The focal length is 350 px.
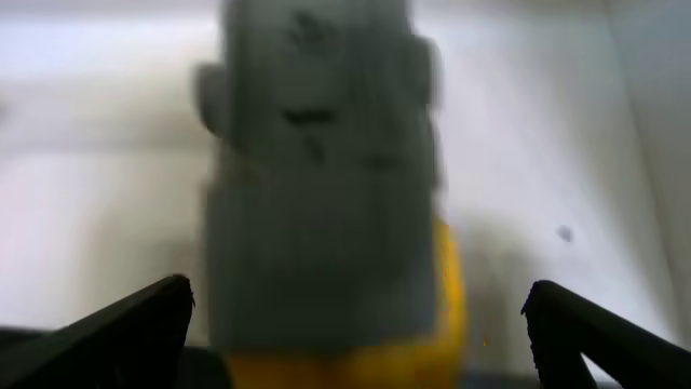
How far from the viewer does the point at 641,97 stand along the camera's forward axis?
127mm

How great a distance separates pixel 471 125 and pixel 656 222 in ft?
0.219

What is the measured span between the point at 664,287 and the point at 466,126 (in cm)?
7.9

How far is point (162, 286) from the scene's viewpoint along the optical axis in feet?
0.297

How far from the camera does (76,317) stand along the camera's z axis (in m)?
0.116

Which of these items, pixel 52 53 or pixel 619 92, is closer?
pixel 619 92

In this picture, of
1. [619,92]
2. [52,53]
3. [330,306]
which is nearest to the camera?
[330,306]

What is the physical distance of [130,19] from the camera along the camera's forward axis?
16.1 cm

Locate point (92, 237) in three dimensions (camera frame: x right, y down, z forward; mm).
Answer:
(-89, 15, 125)

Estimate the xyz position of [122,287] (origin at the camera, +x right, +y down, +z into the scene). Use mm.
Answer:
(-74, 32, 118)

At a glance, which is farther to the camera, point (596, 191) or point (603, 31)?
point (603, 31)

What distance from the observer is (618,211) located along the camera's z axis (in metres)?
0.115

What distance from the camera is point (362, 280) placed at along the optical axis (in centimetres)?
6.4

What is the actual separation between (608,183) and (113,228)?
175 mm

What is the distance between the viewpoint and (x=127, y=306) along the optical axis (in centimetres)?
7.9

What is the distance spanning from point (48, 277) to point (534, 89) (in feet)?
0.626

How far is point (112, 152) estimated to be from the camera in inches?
5.39

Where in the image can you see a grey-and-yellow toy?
(323, 185)
